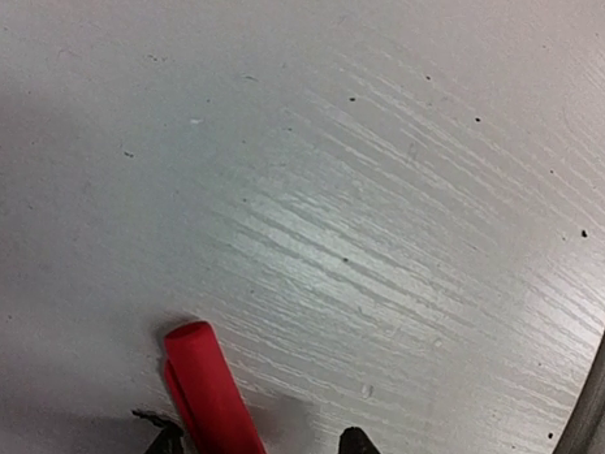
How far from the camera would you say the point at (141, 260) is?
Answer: 91 millimeters
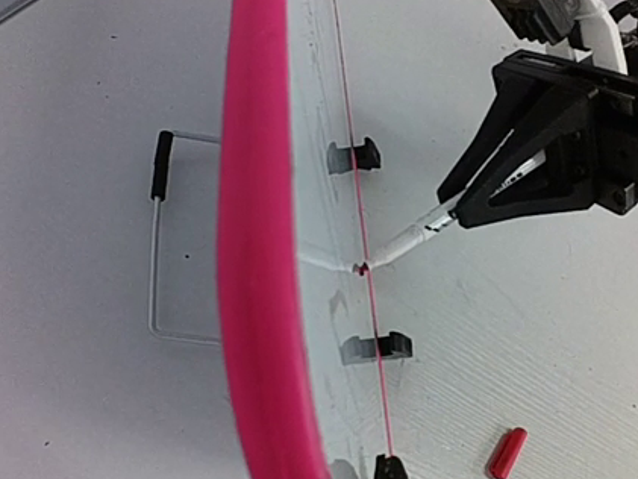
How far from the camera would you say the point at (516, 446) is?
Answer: 331 millimeters
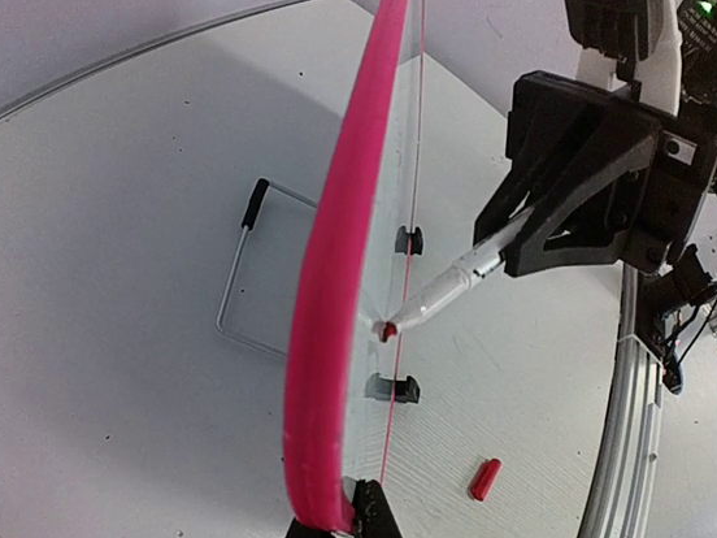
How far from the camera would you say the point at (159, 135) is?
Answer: 389 millimeters
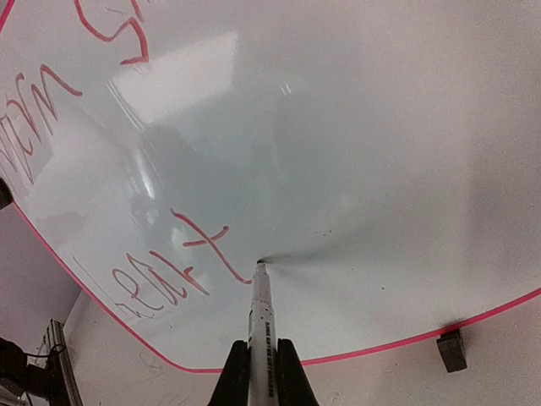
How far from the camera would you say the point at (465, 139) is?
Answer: 88 millimeters
